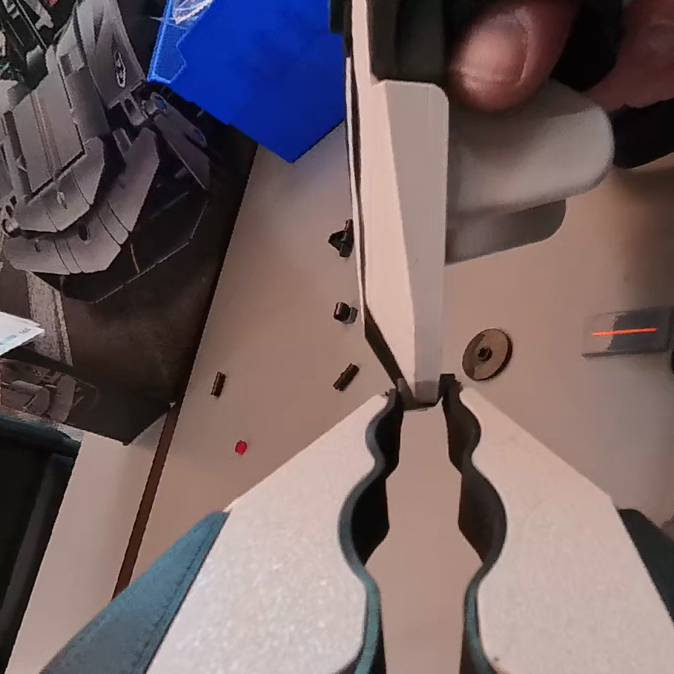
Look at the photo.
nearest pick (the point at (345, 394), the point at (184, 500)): The point at (345, 394)
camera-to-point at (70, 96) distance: 45.8 cm
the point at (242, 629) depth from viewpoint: 7.2 cm
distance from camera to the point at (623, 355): 20.7 cm
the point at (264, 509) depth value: 9.4 cm
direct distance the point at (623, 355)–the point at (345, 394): 15.1 cm
